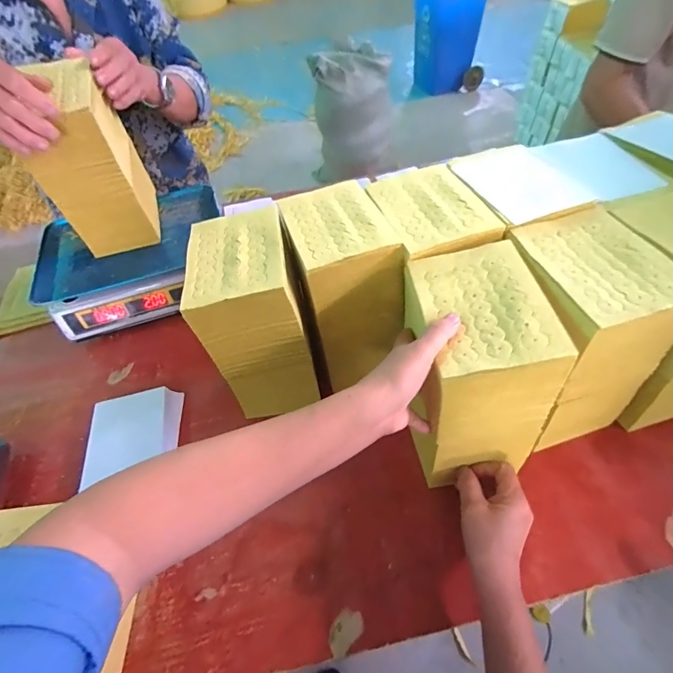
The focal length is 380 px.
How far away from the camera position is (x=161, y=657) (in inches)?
15.98

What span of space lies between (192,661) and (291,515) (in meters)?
0.178

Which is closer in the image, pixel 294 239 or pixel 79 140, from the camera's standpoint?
pixel 294 239

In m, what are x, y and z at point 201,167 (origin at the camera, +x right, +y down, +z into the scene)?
(-0.370, -0.464, 1.053)

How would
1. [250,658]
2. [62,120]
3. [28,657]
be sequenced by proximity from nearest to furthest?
1. [28,657]
2. [250,658]
3. [62,120]

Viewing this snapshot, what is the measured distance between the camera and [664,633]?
3.364 feet

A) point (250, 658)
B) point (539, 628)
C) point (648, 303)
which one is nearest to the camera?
point (648, 303)

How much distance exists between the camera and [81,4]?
0.752 meters

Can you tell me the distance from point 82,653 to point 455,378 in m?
0.309

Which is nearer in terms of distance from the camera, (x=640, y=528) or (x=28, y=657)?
(x=28, y=657)

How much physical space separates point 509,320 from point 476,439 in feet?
0.468

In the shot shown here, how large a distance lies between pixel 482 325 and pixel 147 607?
19.45 inches

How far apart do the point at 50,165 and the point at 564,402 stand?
2.395 ft

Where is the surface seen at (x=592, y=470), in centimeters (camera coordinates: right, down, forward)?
(32.9, 17.2, 48.3)

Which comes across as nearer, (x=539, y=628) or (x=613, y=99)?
(x=613, y=99)

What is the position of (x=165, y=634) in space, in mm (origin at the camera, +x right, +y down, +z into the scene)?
(-193, 338, 420)

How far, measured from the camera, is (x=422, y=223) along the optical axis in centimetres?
45.8

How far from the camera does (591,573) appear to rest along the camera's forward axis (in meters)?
0.422

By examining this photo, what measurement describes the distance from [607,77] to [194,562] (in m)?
1.225

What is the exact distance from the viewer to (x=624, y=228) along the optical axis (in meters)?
0.420

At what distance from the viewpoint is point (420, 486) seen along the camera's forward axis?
1.597 ft

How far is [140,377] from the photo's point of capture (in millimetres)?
644

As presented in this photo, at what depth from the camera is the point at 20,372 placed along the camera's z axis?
2.198 feet
